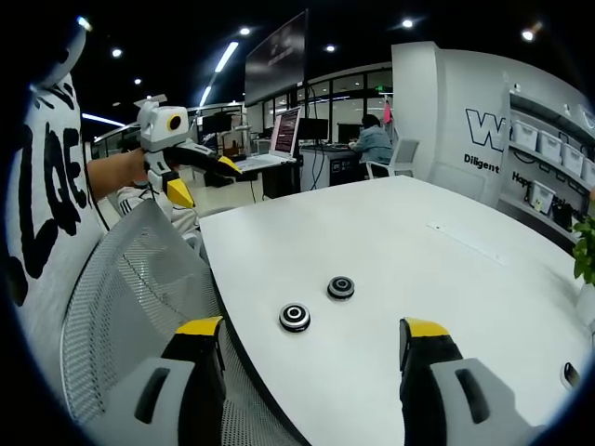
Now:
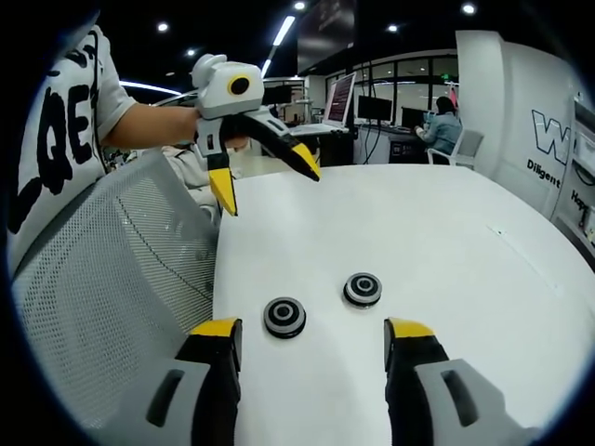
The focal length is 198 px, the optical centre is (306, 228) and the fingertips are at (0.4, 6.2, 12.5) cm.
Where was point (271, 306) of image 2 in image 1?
[284, 309]
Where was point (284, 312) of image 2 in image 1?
[295, 313]
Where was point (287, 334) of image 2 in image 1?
[299, 328]
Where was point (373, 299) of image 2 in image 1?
[349, 292]
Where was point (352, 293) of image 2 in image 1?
[334, 290]
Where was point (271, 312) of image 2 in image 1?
[286, 314]
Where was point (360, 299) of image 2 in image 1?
[340, 294]
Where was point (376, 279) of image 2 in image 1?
[348, 279]
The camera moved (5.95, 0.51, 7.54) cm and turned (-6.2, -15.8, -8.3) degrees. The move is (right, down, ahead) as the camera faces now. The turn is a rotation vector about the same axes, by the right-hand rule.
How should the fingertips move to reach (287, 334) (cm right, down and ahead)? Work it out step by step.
In image 1: (299, 328)
Lens distortion: significant, but it mostly cancels in the depth
With the camera's turn undone = (299, 328) rotated by (6.2, 15.8, 8.3) degrees = (341, 306)
Disparity in x = 341 - 287 = 54 px
Pixels from centre = 341 - 306 = 35 px
Depth = (focal length * move right - pixels from centre * move ahead) / disparity = (198 * 5.95 - 35 * 7.54) / 54 = (1178.1 - 263.9) / 54 = 914.2 / 54 = 16.9 cm
Right of the camera ~ -1.9 cm
Down from the camera ~ 10.1 cm
Offset = (right, down, depth) - fingertips = (-1.9, 10.1, 16.9) - (0.4, 6.2, 12.5) = (-2.3, 3.9, 4.4) cm
Would the fingertips close on that exact spot? no
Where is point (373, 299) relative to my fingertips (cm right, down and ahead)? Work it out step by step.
In image 1: (349, 292)
Lens distortion: too large to triangulate
Estimated depth ~ 19.4 cm
Right of the camera ~ 7.1 cm
Down from the camera ~ 7.7 cm
Offset = (right, down, depth) - fingertips = (7.1, 7.7, 19.4) - (0.4, 6.2, 12.5) = (6.7, 1.5, 6.9) cm
Would the fingertips close on that exact spot? no
